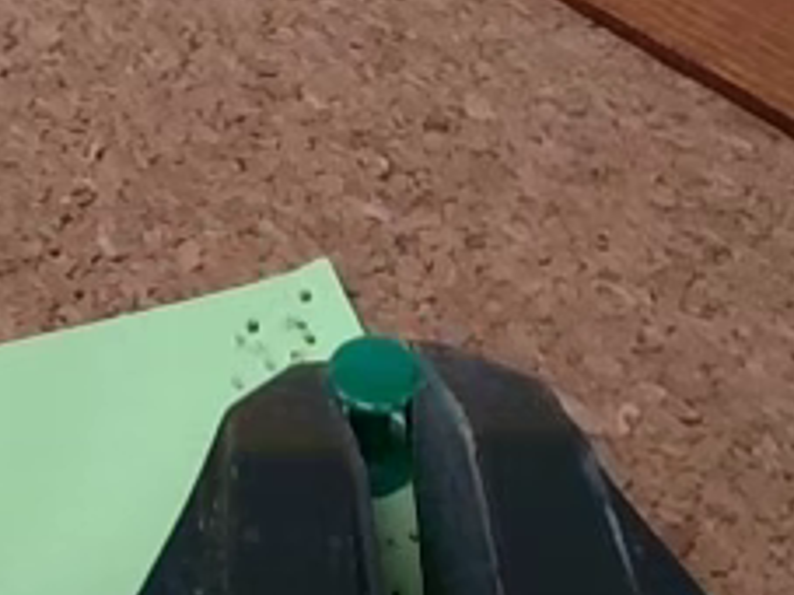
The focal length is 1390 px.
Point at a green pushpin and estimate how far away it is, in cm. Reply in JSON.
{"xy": [372, 376], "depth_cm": 9.7}
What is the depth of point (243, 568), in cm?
7.2
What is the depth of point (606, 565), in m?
0.071
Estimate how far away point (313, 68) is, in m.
0.133
